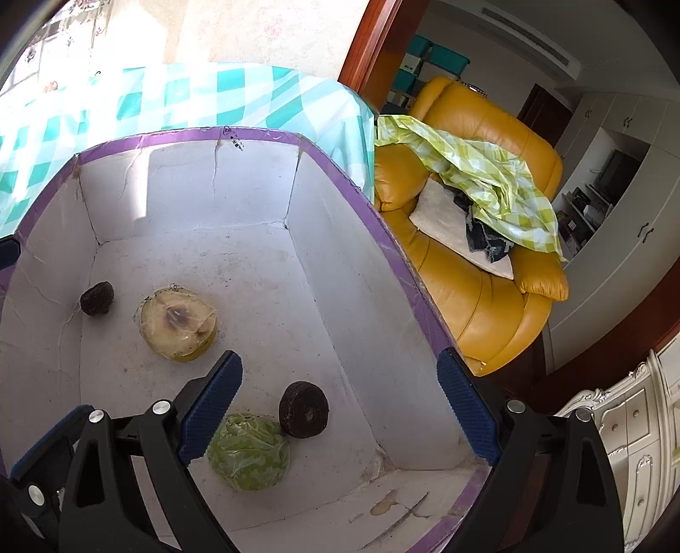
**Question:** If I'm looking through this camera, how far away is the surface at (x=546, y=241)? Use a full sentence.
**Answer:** The surface at (x=546, y=241) has a depth from the camera of 746 mm.

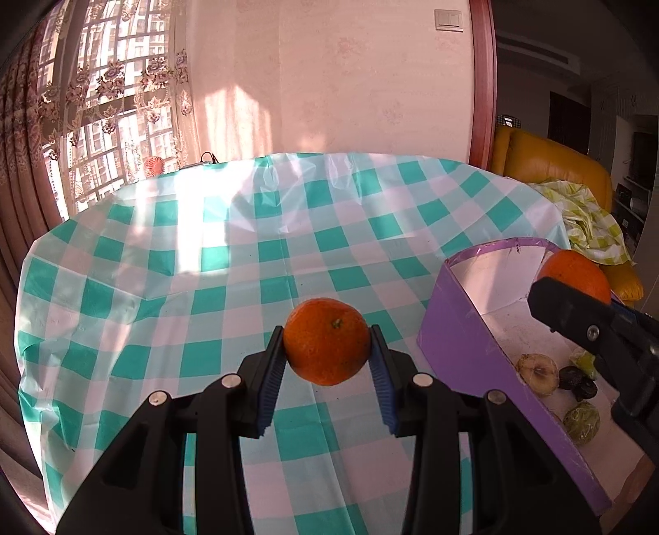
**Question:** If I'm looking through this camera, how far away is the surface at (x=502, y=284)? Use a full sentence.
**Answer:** The surface at (x=502, y=284) has a depth from the camera of 312 mm.

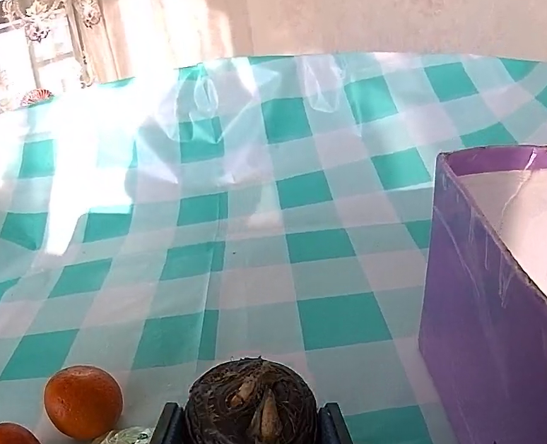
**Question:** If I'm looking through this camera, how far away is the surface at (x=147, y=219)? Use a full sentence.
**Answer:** The surface at (x=147, y=219) has a depth from the camera of 489 mm.

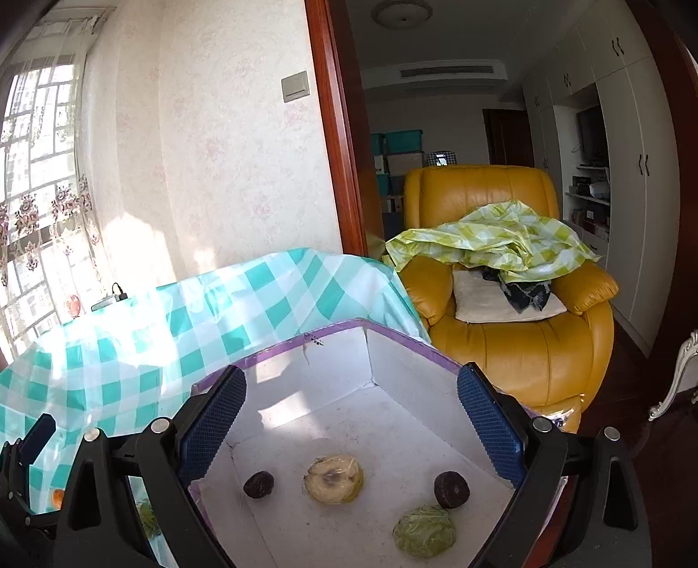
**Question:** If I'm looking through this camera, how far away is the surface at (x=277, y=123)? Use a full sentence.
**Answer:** The surface at (x=277, y=123) has a depth from the camera of 735 mm.

